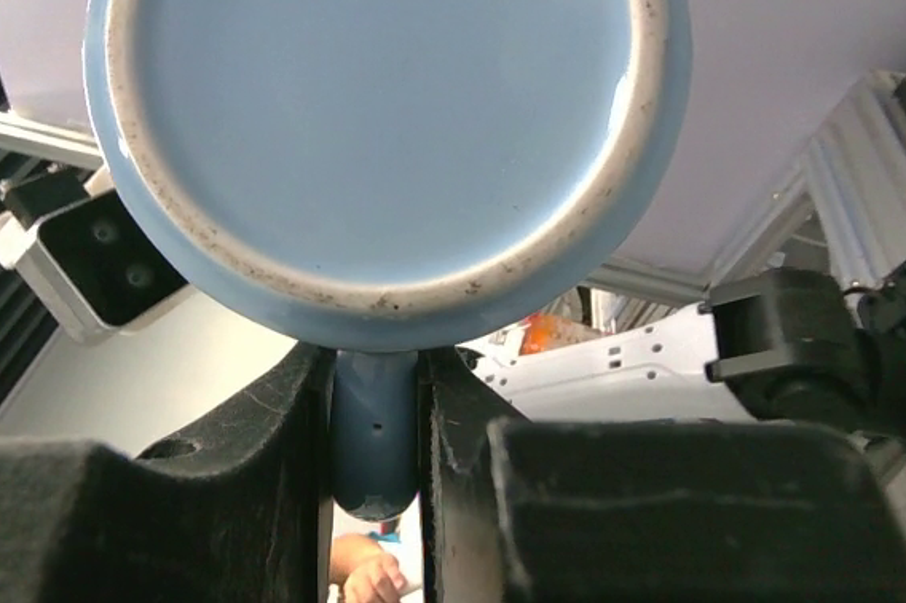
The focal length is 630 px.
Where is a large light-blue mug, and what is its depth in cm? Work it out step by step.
Pixel: (388, 99)
Edges: (110, 165), (665, 165)
Span in the image = 665 - 110 = 555 px
Physical span ≈ 8.1 cm
Depth = focal length · physical span / span in the image = 630 · 8.1 / 555 = 9.2 cm
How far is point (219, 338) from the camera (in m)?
3.530
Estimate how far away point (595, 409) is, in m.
0.426
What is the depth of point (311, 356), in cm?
11.1
